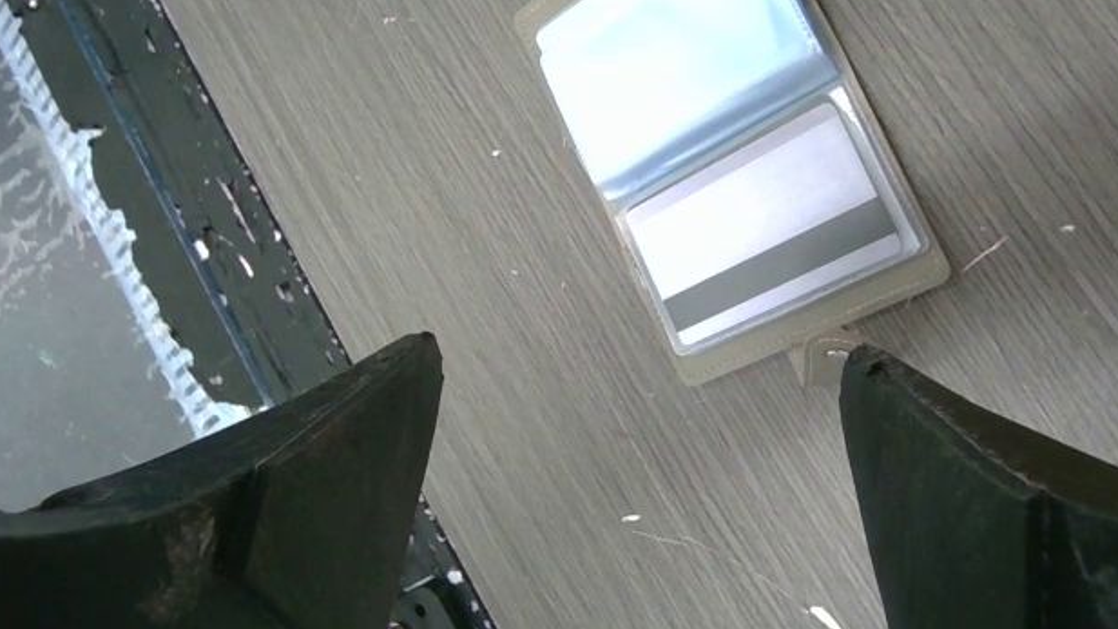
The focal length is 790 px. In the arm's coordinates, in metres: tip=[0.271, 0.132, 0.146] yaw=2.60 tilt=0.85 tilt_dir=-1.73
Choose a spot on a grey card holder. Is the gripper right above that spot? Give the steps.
Grey card holder: at (732, 151)
Spot straight below the gripper: (789, 281)
Error right in the image ≈ -0.020 m
Error up in the image ≈ 0.044 m
Image right, in the arm's axes = (cos(yaw), sin(yaw)) = (cos(2.60), sin(2.60)) = (-0.857, 0.516)
Image up, in the arm's axes = (-sin(yaw), cos(yaw)) = (-0.516, -0.857)
Move = error right * image right + error up * image up = -0.020 * (-0.857, 0.516) + 0.044 * (-0.516, -0.857) = (-0.006, -0.048) m
Goal = tip + move = (0.271, 0.132) + (-0.006, -0.048) = (0.265, 0.084) m
Distance to move = sqrt((-0.006)^2 + (-0.048)^2) = 0.048 m
Lined up (within 0.02 m)? 0.048 >= 0.02, so no
